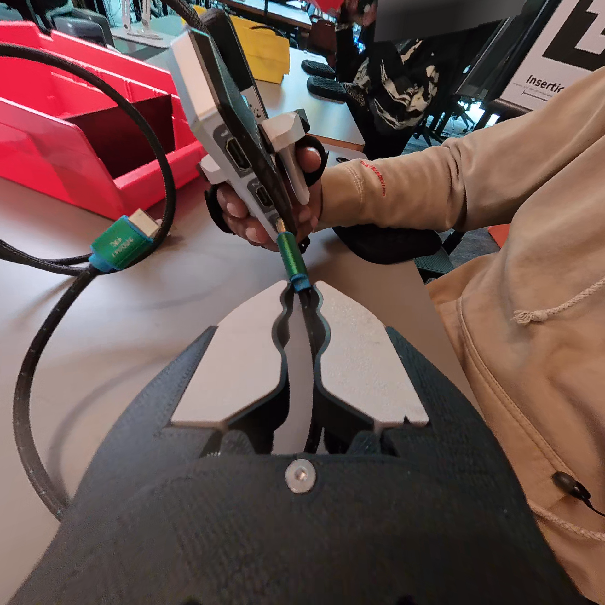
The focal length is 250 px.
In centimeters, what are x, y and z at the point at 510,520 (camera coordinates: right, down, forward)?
(3.9, 4.1, 4.8)

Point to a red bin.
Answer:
(82,131)

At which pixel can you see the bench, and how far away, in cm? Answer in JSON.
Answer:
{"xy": [137, 314], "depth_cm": 22.8}

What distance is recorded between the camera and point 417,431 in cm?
6.2

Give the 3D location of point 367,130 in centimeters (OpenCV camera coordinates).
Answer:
(22.7, -60.0, 88.7)

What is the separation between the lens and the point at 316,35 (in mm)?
2199

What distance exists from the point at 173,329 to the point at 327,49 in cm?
307.5

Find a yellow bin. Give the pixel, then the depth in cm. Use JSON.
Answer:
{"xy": [265, 52], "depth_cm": 73.0}

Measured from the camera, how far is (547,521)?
198 mm

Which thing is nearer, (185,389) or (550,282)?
(185,389)

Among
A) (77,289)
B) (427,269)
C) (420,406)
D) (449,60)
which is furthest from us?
(449,60)

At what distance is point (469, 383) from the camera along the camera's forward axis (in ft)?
0.84

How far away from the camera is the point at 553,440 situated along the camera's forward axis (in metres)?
0.20

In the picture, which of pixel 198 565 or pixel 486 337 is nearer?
pixel 198 565

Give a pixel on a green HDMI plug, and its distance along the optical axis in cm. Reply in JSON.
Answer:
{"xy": [291, 258], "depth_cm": 13.4}

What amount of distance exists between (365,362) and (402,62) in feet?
3.40

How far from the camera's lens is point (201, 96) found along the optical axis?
8.9 cm

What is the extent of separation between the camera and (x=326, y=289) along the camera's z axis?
0.12 metres

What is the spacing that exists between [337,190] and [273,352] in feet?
0.88

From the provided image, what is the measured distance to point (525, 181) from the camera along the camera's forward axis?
0.990 feet

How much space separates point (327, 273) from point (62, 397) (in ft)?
0.85
